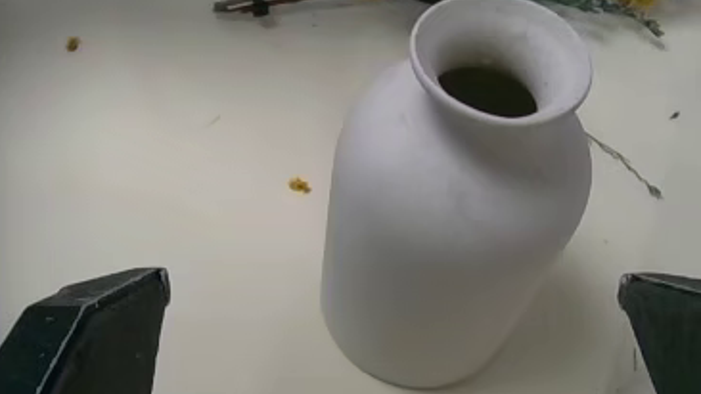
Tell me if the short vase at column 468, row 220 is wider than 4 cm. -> Yes.
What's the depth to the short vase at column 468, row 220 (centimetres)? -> 19.9
